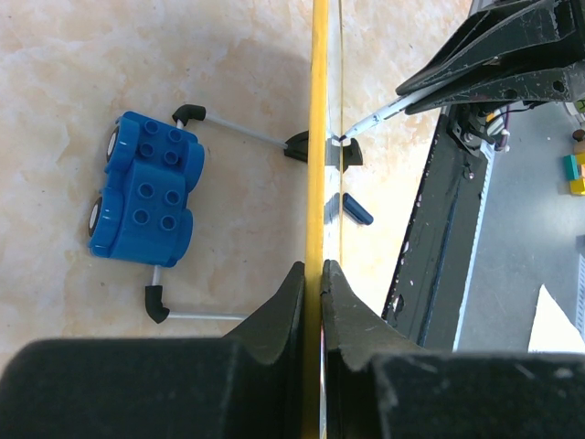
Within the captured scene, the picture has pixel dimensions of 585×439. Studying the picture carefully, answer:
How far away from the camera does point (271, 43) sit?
0.36 m

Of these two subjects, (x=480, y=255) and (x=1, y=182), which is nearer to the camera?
(x=1, y=182)

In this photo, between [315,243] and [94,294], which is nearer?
[315,243]

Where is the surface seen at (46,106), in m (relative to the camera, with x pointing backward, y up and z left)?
(-0.247, 0.069, 0.150)

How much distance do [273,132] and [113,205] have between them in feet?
0.52

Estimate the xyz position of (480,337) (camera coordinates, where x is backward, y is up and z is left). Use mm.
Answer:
(-492, -151, -241)

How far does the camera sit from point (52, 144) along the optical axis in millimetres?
246

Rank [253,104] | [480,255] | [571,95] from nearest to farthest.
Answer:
[571,95], [253,104], [480,255]

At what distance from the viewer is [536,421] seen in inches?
1.34

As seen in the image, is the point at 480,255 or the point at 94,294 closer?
the point at 94,294

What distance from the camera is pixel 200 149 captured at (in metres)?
0.28

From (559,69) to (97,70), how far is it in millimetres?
283

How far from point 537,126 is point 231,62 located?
0.64 metres

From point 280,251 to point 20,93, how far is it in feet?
0.67

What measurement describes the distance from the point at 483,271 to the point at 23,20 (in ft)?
1.76

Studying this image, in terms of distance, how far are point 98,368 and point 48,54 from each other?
274mm

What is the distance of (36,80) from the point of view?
246 mm

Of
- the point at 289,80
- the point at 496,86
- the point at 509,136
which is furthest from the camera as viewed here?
the point at 509,136

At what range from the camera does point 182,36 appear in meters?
0.31

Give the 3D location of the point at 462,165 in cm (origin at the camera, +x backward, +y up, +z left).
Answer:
(-52.8, 7.5, -23.3)

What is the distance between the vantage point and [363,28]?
1.464 ft

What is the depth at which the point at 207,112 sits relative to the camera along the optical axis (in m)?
0.31

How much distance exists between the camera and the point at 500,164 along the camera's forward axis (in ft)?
1.96
